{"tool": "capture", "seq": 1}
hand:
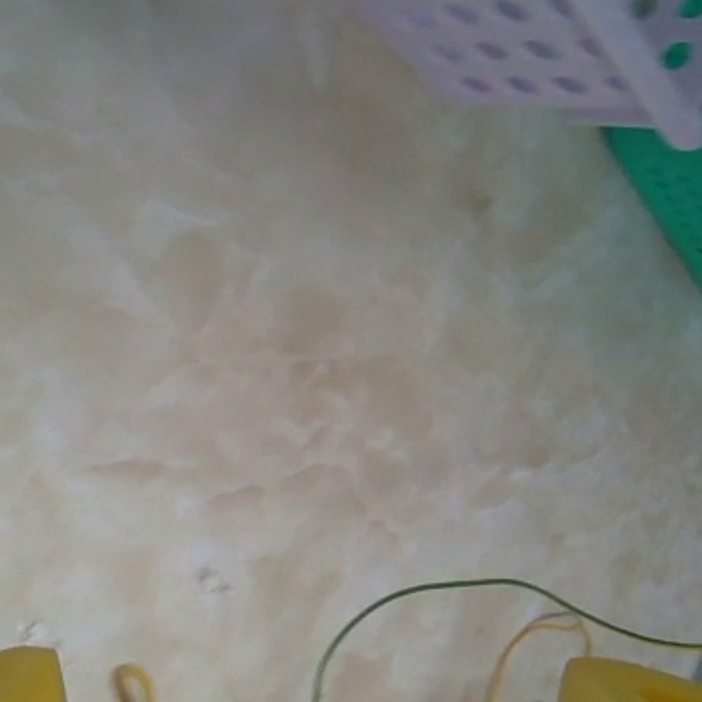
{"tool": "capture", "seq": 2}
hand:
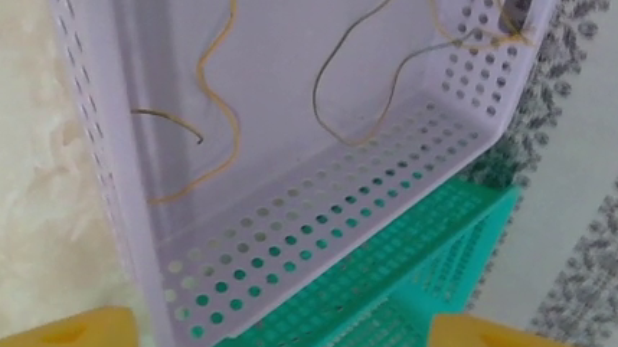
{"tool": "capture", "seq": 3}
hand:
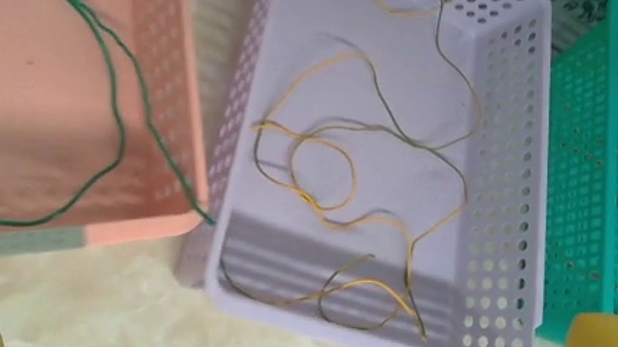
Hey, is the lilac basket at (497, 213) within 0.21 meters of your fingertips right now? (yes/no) No
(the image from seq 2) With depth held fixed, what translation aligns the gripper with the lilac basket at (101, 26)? Left 0.054 meters; up 0.027 meters
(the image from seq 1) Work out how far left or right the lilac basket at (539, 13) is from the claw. Right 0.049 meters
